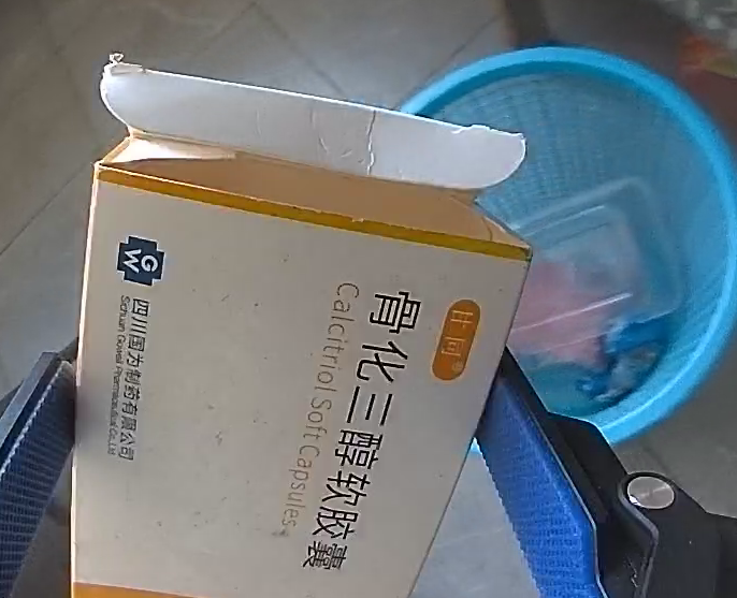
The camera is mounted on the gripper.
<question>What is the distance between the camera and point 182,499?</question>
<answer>0.109 m</answer>
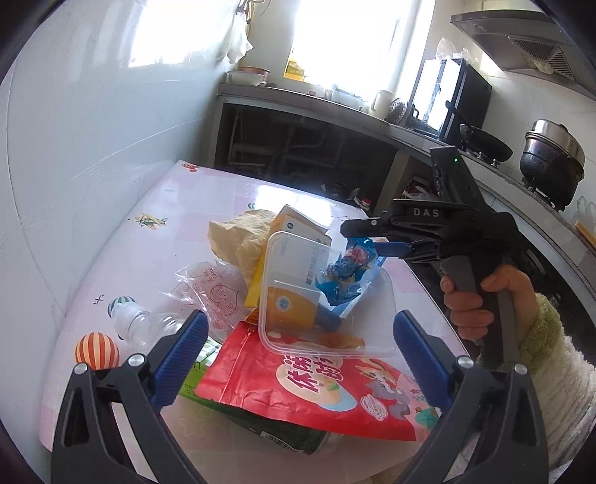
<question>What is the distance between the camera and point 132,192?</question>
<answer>0.395 m</answer>
